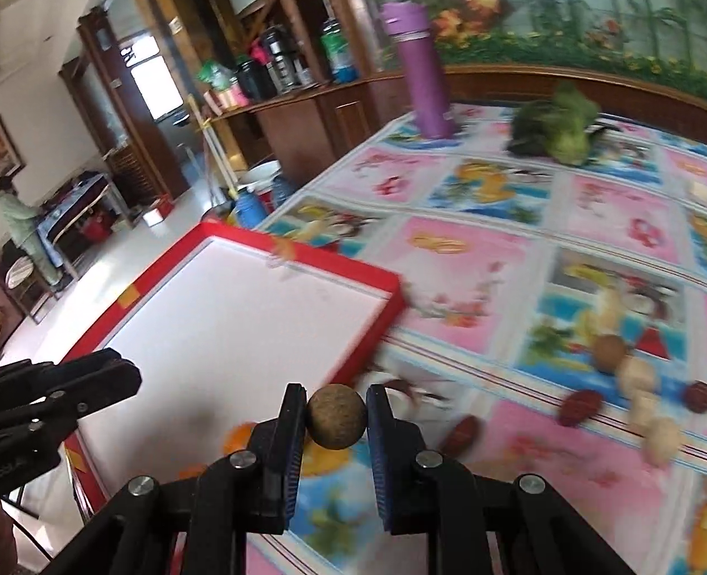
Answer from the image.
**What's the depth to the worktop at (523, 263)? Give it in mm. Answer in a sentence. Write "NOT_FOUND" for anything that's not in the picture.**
Its depth is about 247 millimeters.

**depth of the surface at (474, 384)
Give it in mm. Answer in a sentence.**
The camera is 189 millimeters from the surface at (474, 384).

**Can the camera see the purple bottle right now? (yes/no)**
Yes.

